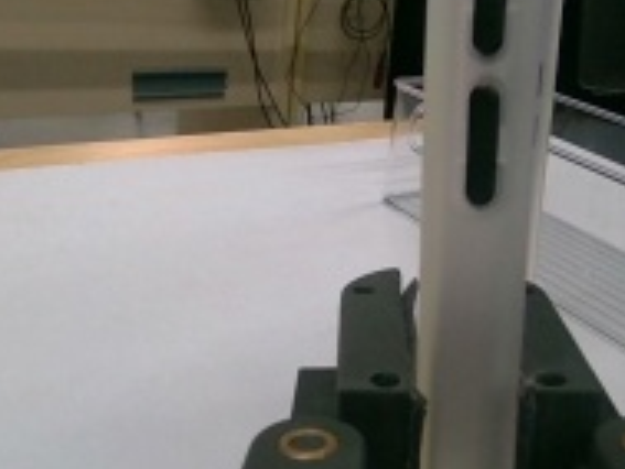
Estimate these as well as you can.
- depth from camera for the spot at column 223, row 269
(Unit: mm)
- It's about 339 mm away.
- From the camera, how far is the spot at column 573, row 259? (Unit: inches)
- Close to 13.4 in.
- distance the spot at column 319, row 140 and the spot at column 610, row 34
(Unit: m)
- 0.426 m or so.
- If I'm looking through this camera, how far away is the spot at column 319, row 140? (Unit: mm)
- It's roughly 562 mm from the lens.
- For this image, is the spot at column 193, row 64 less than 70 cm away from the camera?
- No
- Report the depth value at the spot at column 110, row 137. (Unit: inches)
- 61.8 in.
